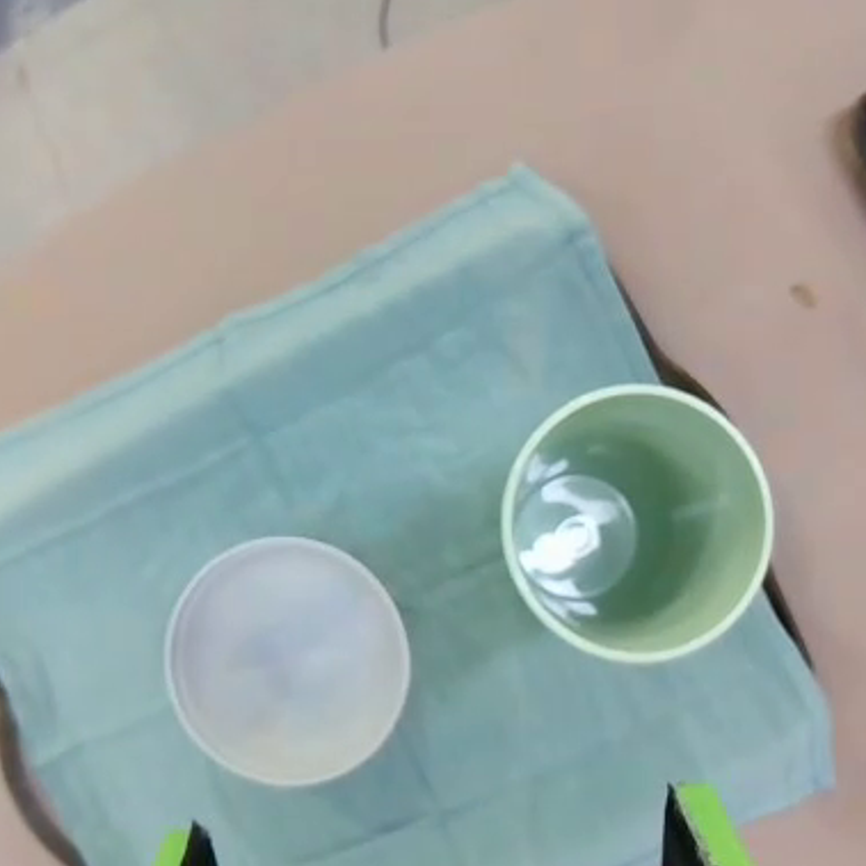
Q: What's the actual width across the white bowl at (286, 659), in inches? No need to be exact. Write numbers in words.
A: Five inches.
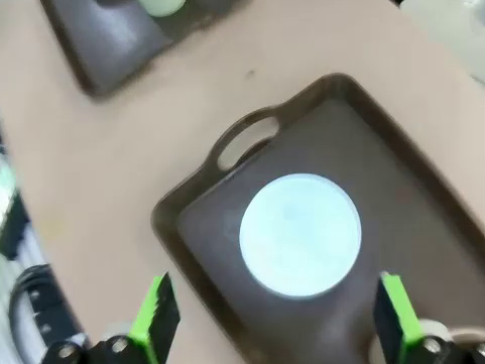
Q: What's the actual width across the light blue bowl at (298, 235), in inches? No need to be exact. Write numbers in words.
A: Five inches.
